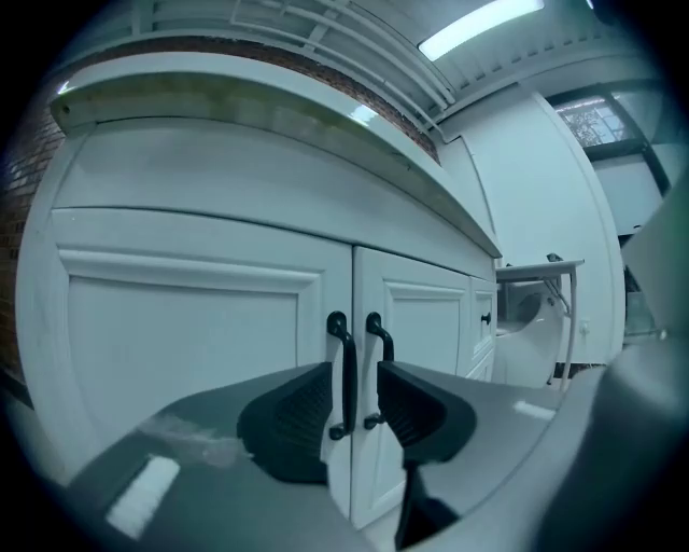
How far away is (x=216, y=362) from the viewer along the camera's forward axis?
0.321ft

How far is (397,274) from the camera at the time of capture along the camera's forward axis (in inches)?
6.52

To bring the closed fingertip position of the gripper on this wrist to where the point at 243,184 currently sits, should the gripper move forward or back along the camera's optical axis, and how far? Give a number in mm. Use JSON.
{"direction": "back", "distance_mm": 20}

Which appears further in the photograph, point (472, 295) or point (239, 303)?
point (472, 295)

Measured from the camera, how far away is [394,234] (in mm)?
167

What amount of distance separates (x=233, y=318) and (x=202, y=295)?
29 millimetres

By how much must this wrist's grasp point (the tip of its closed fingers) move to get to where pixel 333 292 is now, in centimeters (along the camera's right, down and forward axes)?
(-1.9, -4.2, 1.8)

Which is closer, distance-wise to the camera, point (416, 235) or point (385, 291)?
point (385, 291)

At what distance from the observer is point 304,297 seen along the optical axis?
4.81 inches

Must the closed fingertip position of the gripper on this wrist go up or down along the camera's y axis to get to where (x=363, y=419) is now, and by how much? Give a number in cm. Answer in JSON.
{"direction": "down", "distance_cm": 8.4}

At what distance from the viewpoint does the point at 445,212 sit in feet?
0.74

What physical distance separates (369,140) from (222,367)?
0.740 ft

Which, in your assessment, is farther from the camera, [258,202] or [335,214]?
[335,214]

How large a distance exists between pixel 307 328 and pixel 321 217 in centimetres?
8.7

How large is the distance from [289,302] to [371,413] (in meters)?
0.13

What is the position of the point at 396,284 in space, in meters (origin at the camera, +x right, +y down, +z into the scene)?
(0.051, 0.006, 0.165)

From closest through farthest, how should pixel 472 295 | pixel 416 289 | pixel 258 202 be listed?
1. pixel 258 202
2. pixel 416 289
3. pixel 472 295

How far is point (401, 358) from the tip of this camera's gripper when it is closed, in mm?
88

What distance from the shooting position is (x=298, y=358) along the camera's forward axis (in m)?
0.12

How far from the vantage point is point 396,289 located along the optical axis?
0.16 m

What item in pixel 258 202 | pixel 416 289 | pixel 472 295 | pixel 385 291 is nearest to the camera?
pixel 258 202

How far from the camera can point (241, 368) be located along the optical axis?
0.10 metres

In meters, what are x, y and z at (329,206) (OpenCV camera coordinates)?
(-0.014, -0.059, 0.127)

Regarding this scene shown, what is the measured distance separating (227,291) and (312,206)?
0.298 feet

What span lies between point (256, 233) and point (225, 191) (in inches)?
1.41

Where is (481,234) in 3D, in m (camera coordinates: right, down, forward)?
(0.292, -0.095, 0.288)

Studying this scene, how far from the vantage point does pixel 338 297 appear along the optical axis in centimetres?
12.9
